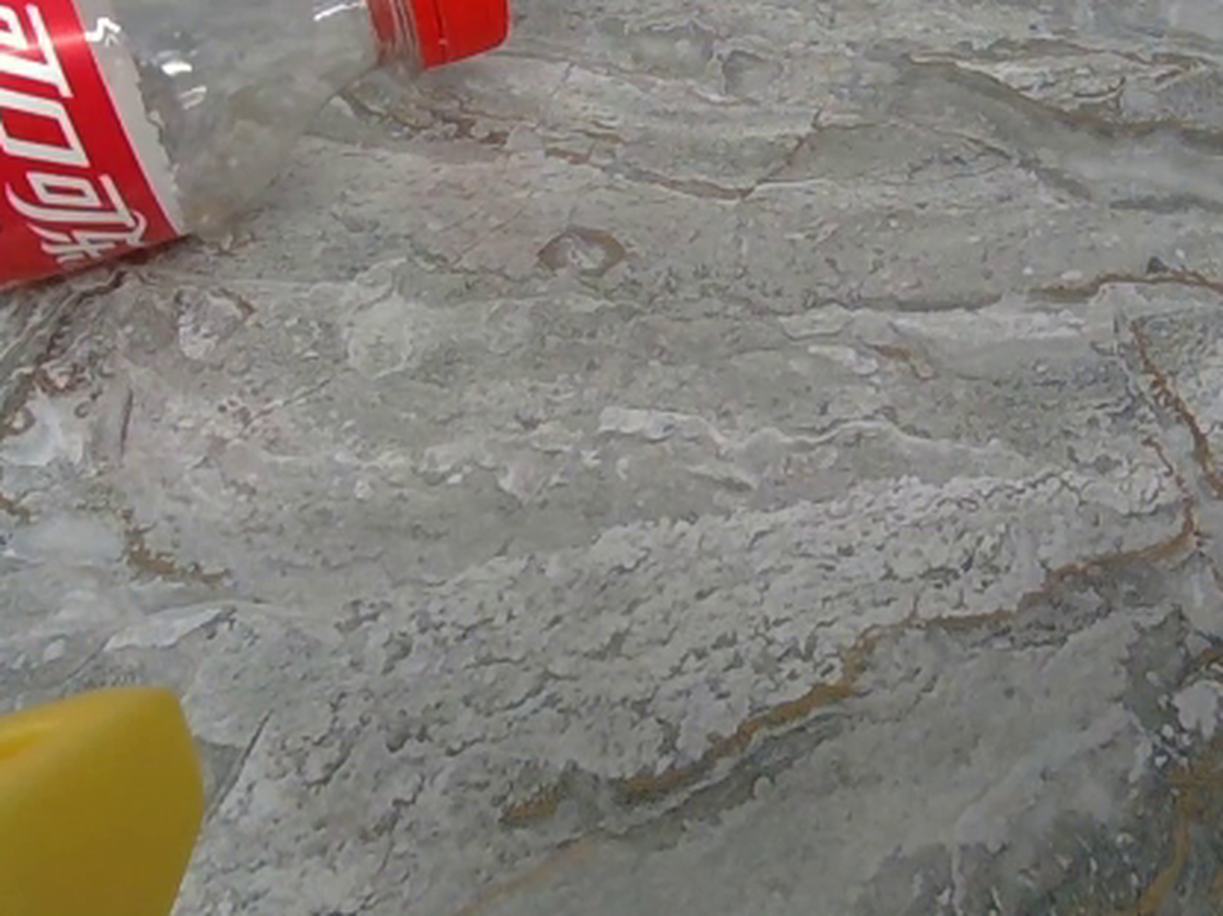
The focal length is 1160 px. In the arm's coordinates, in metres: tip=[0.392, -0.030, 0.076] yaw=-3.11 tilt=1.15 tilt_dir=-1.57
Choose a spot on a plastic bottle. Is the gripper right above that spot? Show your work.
Plastic bottle: at (75, 54)
Spot straight below the gripper: (738, 913)
Offset right in the picture ≈ -0.092 m
Offset up in the picture ≈ 0.094 m
Picture right, in the arm's axes = (cos(yaw), sin(yaw)) = (cos(-3.11), sin(-3.11)) = (-1.000, -0.032)
Picture up, in the arm's axes = (-sin(yaw), cos(yaw)) = (0.032, -1.000)
Move = offset right * picture right + offset up * picture up = -0.092 * (-1.000, -0.032) + 0.094 * (0.032, -1.000) = (0.095, -0.091) m
Goal = tip + move = (0.392, -0.030) + (0.095, -0.091) = (0.487, -0.121) m
Length of the move = sqrt(0.095^2 + (-0.091)^2) = 0.132 m
Lined up (within 0.02 m)? 0.132 >= 0.02, so no
